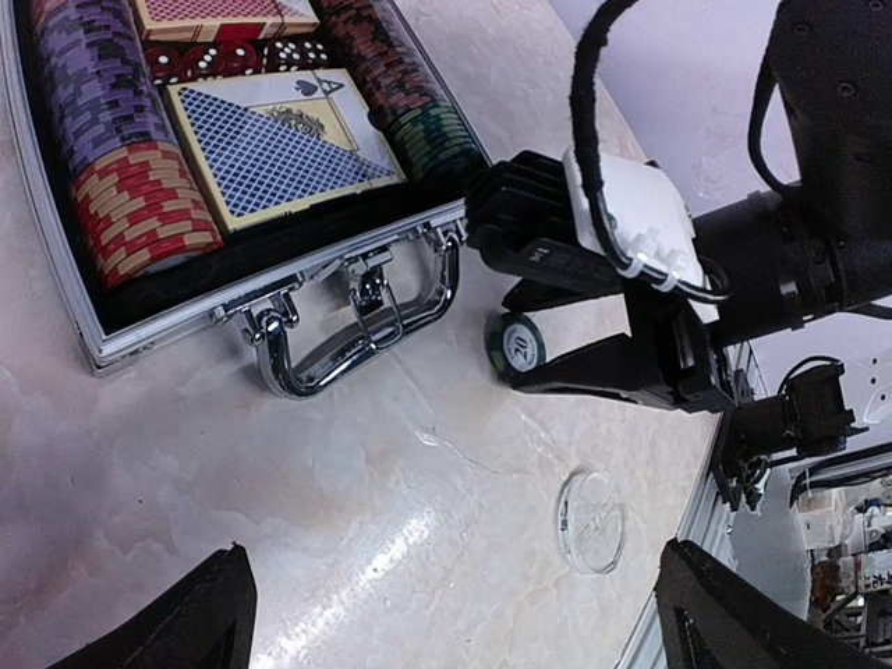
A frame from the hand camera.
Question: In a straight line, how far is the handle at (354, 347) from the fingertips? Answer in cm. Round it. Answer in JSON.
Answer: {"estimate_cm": 11}

